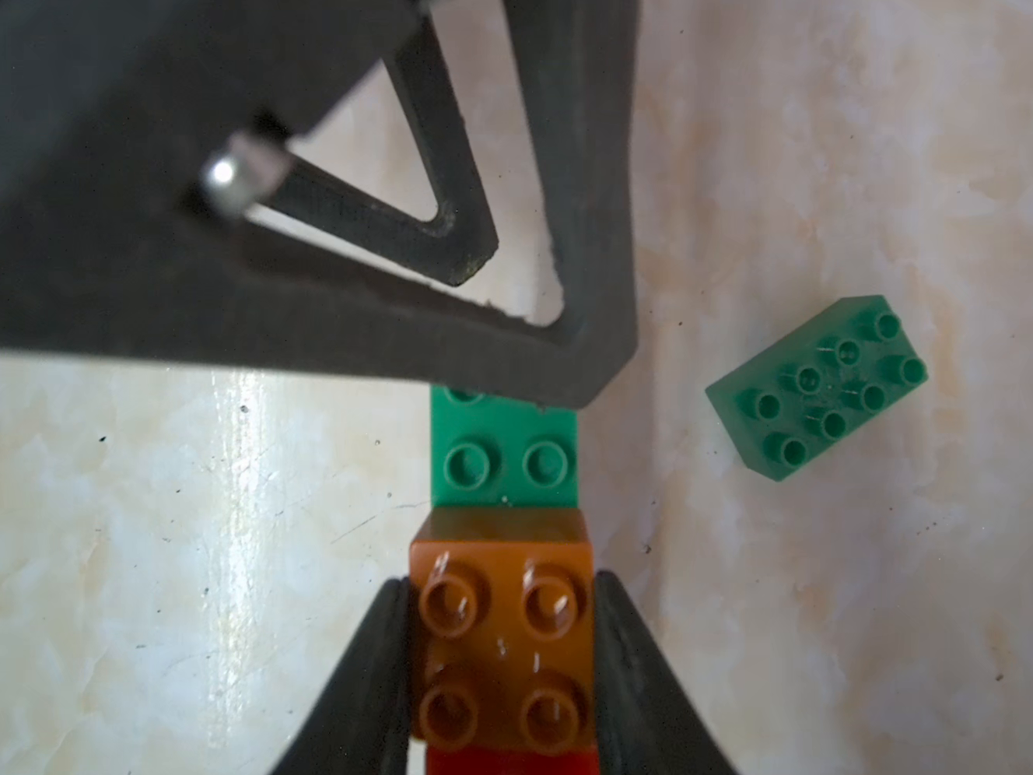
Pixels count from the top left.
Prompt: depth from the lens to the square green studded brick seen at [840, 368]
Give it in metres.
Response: 0.175

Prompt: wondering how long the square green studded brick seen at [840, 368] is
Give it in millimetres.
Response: 66

